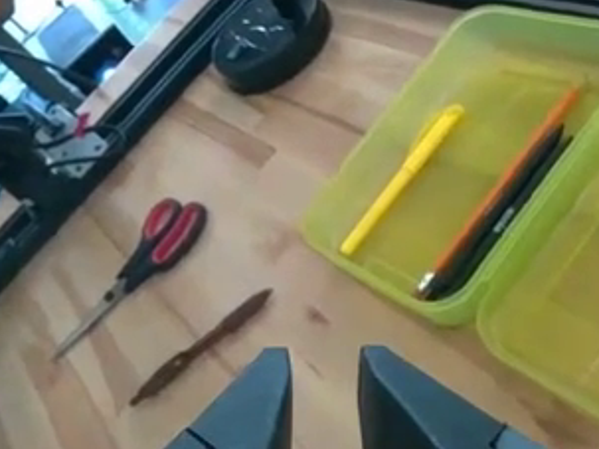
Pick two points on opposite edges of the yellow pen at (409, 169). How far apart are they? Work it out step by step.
Real span: about 13.6 cm
Edge pixels: (345, 253), (458, 105)
Span in pixels = sqrt((458 - 345)^2 + (253 - 105)^2) = 186 px
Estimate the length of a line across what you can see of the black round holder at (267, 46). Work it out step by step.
Real span: about 11.8 cm
Edge pixels: (221, 72), (323, 4)
Span in pixels = sqrt((323 - 221)^2 + (72 - 4)^2) = 123 px
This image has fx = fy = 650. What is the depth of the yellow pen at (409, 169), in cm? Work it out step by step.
Distance = focal length * real span / span in pixels = 650 * 13.6 / 186 = 47.5 cm
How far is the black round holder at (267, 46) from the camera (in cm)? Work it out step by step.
Distance = focal length * real span / span in pixels = 650 * 11.8 / 123 = 62.4 cm
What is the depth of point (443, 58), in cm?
46.9
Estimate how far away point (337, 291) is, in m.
0.452
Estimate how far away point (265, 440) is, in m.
0.072
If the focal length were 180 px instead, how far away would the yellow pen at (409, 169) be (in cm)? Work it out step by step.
Distance = focal length * real span / span in pixels = 180 * 13.6 / 186 = 13.2 cm
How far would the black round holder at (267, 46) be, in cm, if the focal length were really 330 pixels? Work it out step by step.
Distance = focal length * real span / span in pixels = 330 * 11.8 / 123 = 31.7 cm
